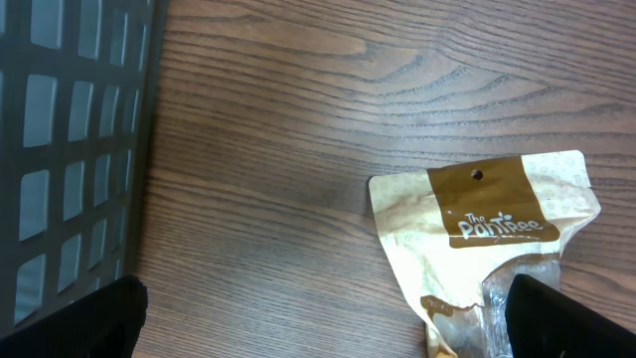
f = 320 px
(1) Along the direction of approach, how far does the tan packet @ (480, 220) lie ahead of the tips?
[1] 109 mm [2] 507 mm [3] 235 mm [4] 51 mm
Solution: [1]
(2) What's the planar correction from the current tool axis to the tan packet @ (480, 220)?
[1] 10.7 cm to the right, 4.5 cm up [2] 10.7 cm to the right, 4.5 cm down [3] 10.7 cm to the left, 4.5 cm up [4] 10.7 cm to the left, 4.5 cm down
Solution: [2]
